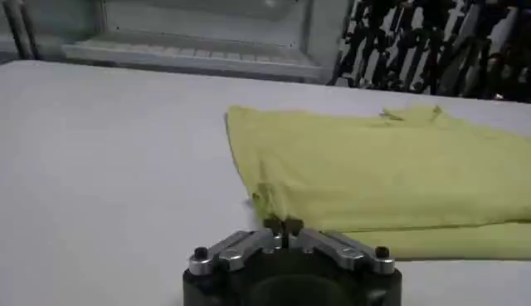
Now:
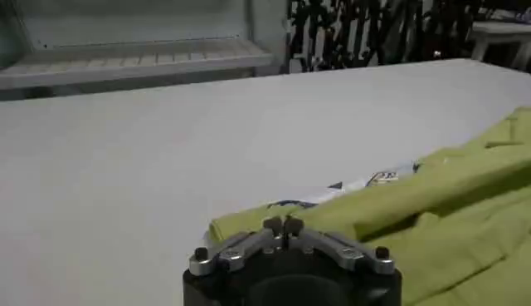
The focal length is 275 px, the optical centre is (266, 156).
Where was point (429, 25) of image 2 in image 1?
[494, 67]
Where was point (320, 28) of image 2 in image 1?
[375, 51]
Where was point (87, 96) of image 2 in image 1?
[141, 72]
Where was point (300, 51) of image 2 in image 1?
[350, 71]
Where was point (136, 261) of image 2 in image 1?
[148, 216]
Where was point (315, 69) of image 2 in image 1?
[362, 90]
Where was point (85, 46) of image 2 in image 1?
[151, 33]
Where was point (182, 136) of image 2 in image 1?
[217, 120]
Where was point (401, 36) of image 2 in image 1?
[461, 73]
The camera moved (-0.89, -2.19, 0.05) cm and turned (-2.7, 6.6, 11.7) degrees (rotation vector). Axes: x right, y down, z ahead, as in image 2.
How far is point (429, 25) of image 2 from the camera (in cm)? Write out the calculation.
In image 1: (494, 67)
Lens distortion: small
Corrected for the turn = (494, 67) rotated by (2.7, -6.6, -11.7) degrees = (427, 21)
Disparity in y = 21 - 25 = -4 px, too small to triangulate
Depth ≈ 130.7 cm
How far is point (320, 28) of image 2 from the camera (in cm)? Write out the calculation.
In image 1: (375, 51)
Lens distortion: small
Corrected for the turn = (375, 51) rotated by (2.7, -6.6, -11.7) degrees = (318, 23)
Disparity in y = 23 - 28 = -5 px, too small to triangulate
Depth ≈ 110.7 cm
